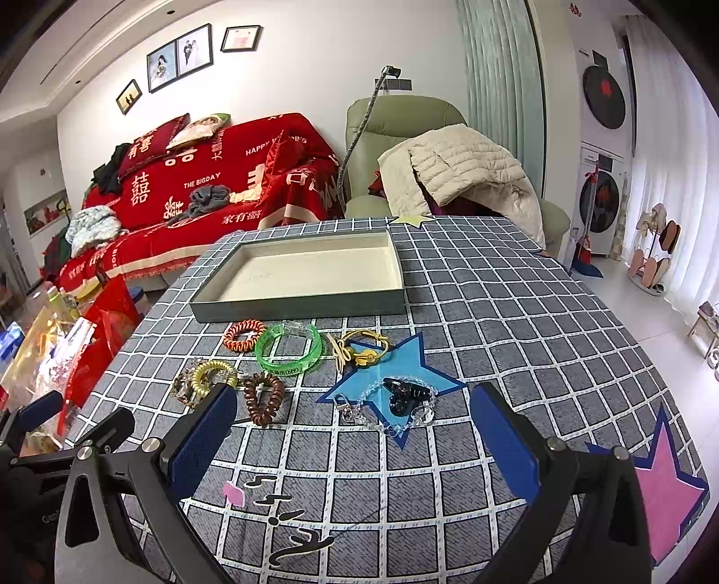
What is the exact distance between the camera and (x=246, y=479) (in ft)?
0.575

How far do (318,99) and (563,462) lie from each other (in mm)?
2106

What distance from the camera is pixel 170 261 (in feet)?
4.055

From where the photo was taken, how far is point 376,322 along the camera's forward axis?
0.327 meters

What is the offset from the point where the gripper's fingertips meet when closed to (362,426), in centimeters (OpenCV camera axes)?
(0.8, 6.3, 8.5)

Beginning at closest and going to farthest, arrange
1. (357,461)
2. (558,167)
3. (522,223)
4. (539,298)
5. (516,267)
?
(357,461) < (539,298) < (516,267) < (522,223) < (558,167)

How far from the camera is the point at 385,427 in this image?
0.212 metres

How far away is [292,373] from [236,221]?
44.51 inches

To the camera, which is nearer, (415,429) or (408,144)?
(415,429)

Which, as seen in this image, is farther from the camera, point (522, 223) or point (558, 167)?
point (558, 167)

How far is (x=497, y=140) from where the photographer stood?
4.046 feet

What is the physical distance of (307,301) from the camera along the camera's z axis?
1.069 ft

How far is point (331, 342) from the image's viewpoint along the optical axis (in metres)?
0.292

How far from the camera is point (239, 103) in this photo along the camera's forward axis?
151.0 centimetres

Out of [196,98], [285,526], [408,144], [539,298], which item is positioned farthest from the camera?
[196,98]

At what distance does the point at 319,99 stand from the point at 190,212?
115.2 centimetres

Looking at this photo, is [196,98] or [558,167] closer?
[558,167]

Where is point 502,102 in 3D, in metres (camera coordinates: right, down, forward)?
(0.828, -1.124, 1.031)

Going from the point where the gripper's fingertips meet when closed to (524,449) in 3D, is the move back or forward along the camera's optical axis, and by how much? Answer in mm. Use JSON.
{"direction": "back", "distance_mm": 68}

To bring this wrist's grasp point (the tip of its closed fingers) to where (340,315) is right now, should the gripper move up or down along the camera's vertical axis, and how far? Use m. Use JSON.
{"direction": "up", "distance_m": 0.027}

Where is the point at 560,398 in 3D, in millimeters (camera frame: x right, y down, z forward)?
(202, 89, 201)

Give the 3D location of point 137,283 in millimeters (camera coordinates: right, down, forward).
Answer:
(-1317, -147, 1325)

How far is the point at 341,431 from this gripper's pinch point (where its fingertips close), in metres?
0.107

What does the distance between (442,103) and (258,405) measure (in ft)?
5.729

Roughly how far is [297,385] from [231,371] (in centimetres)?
7.5

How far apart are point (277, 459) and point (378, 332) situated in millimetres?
175

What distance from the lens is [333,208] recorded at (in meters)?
1.227
